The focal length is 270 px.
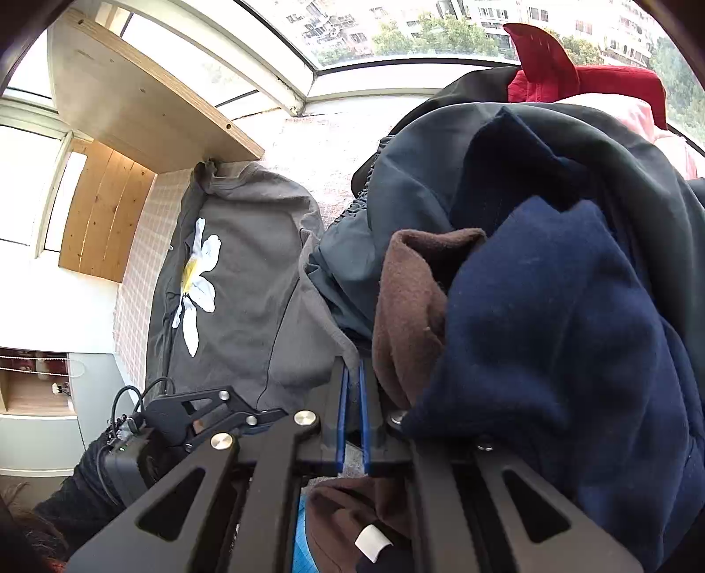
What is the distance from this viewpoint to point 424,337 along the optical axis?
2.88 inches

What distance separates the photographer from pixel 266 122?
0.360m

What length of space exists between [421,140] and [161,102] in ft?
1.143

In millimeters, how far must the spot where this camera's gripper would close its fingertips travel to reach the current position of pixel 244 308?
250

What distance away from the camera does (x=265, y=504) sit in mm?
41

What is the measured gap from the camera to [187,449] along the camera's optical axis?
0.404 feet

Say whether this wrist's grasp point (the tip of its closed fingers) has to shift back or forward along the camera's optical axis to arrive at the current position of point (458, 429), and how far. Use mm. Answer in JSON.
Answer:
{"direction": "back", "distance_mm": 69}

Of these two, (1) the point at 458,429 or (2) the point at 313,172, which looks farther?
(2) the point at 313,172

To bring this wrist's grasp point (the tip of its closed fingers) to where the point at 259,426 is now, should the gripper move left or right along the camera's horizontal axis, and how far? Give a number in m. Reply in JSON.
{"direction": "left", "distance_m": 0.066}

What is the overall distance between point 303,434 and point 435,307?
0.052 metres

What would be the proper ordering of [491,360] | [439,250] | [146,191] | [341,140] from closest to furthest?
1. [491,360]
2. [439,250]
3. [341,140]
4. [146,191]

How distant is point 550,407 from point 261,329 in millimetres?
310

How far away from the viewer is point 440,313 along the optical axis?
76 mm

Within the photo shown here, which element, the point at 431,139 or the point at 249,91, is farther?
the point at 249,91

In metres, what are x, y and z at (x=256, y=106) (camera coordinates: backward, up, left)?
(-0.360, 0.321, 0.166)

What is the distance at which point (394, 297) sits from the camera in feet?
0.264

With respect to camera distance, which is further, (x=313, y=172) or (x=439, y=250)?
(x=313, y=172)

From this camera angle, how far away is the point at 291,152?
0.339m

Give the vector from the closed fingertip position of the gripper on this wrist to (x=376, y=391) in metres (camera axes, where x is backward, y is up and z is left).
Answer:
(0.043, 0.005, -0.007)

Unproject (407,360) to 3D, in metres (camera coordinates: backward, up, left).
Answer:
(-0.076, -0.019, -0.016)

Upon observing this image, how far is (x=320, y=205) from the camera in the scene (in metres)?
0.305

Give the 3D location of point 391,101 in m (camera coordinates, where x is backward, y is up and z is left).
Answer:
(-0.274, 0.241, -0.047)

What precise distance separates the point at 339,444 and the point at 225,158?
1.512 ft

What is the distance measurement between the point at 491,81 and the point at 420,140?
0.168 meters

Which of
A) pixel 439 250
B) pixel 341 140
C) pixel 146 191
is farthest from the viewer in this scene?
pixel 146 191

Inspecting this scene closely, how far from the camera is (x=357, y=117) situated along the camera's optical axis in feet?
0.969

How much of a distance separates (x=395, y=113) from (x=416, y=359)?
12.13 inches
